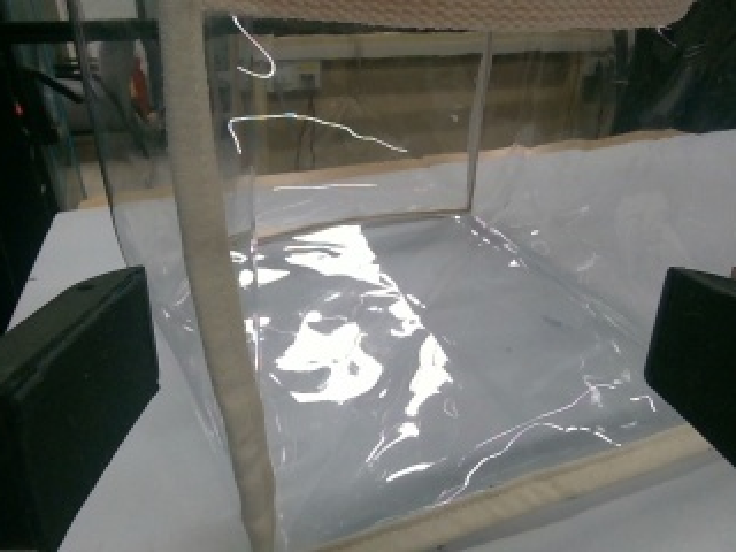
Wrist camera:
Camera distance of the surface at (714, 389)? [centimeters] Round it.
Roughly 8 centimeters from the viewpoint.
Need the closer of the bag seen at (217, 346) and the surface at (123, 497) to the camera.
Closer: the bag seen at (217, 346)
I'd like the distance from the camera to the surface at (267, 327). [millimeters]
Around 258 millimeters.
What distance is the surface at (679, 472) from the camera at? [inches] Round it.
7 inches.
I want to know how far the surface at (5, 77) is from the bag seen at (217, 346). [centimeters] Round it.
Roughly 115 centimeters in a straight line.
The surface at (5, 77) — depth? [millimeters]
That's 957 millimeters.
